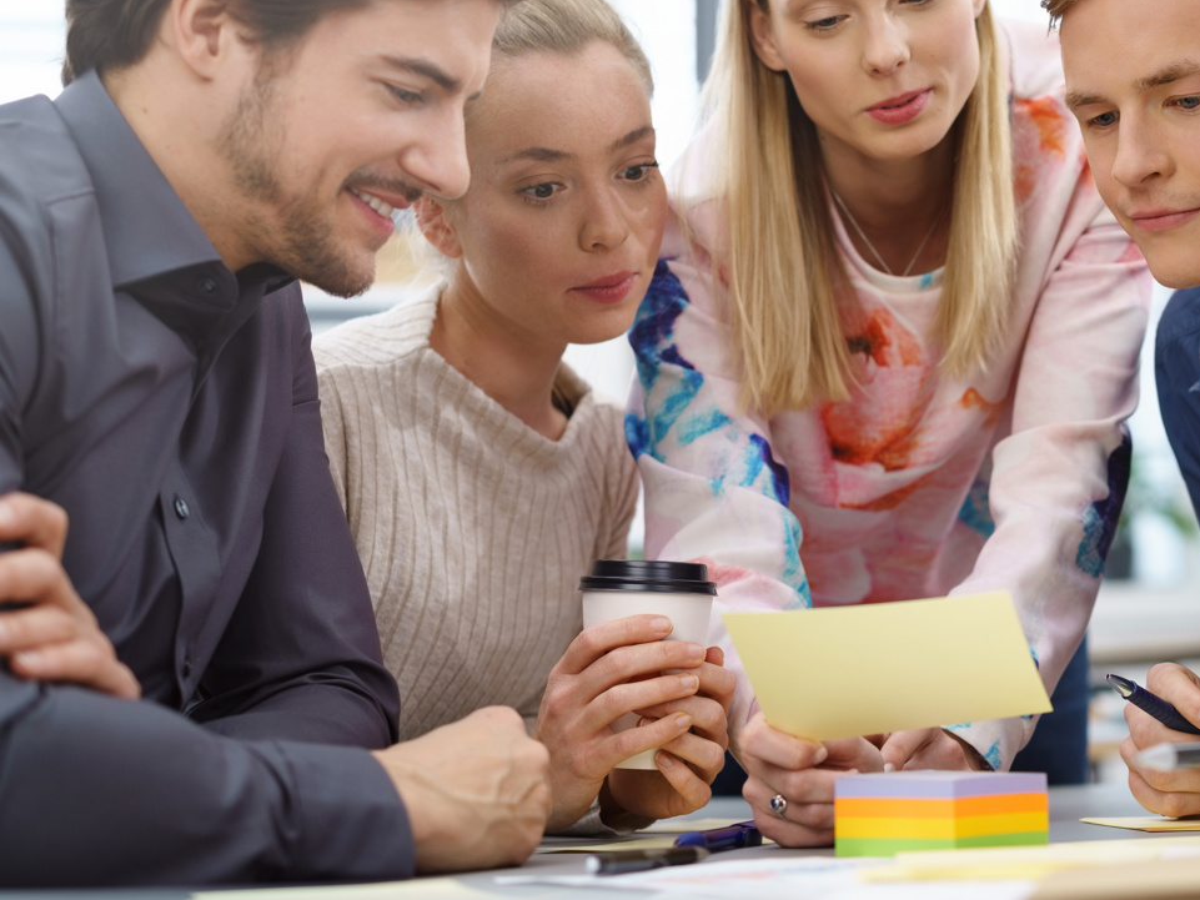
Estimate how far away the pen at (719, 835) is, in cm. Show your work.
Opposite edges: (674, 844), (760, 831)
Real span across the view ≈ 4.6 cm
Apparent span = √((760 - 674)² + (844 - 831)²) = 87 px
Focal length ≈ 2660 px
Distance from the camera = focal length × real span / apparent span = 2660 × 4.6 / 87 = 140.6 cm
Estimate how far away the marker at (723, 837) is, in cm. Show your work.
Opposite edges: (674, 844), (760, 831)
Real span across the view ≈ 4.6 cm
Apparent span = √((760 - 674)² + (844 - 831)²) = 87 px
Distance from the camera = focal length × real span / apparent span = 2660 × 4.6 / 87 = 140.6 cm
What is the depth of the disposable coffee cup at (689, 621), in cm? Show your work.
Opposite edges: (649, 560), (644, 769)
Real span across the view ≈ 12.2 cm
Apparent span = √((649 - 644)² + (769 - 560)²) = 209 px
Distance from the camera = focal length × real span / apparent span = 2660 × 12.2 / 209 = 155.3 cm
